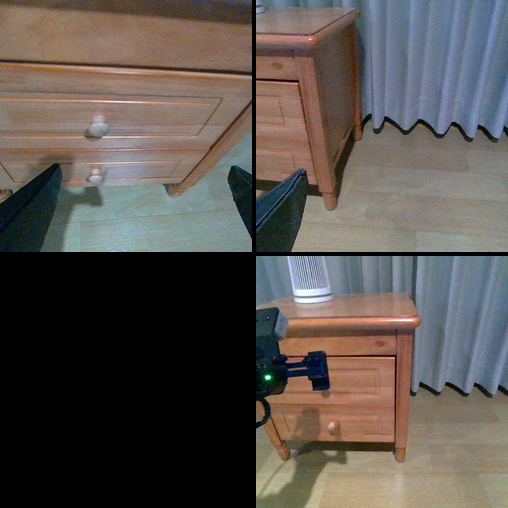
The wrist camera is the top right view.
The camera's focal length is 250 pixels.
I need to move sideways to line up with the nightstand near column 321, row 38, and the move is 5.3 inches to the left.
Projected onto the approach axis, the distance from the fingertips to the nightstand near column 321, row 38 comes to 16.2 inches.
